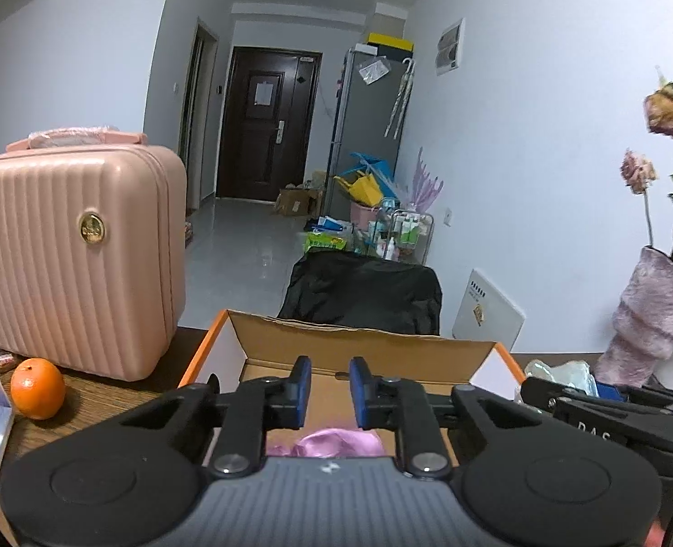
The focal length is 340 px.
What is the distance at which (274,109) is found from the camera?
4.047 m

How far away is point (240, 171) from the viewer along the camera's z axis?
14.186 ft

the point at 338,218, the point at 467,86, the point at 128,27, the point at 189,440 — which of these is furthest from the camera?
the point at 338,218

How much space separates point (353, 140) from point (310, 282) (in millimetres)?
1917

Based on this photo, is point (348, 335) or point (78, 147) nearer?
point (78, 147)

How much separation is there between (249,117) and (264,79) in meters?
0.564

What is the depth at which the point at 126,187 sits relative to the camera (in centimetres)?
22.2

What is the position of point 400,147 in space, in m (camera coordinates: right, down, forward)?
(0.536, -1.057, 2.681)

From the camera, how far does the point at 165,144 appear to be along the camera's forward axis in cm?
253.3

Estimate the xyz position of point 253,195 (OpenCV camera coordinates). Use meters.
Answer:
(-1.143, -1.081, 4.498)

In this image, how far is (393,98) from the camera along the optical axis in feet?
8.285

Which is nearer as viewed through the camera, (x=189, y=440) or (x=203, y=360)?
(x=189, y=440)

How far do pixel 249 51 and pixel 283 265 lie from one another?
10.203 feet

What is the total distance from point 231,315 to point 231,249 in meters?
2.586

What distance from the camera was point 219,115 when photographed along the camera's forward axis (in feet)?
12.690

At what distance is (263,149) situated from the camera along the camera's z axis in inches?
167.31

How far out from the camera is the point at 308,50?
12.177 feet

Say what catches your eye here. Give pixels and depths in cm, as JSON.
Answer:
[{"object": "open cardboard box", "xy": [360, 340], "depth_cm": 37.2}]
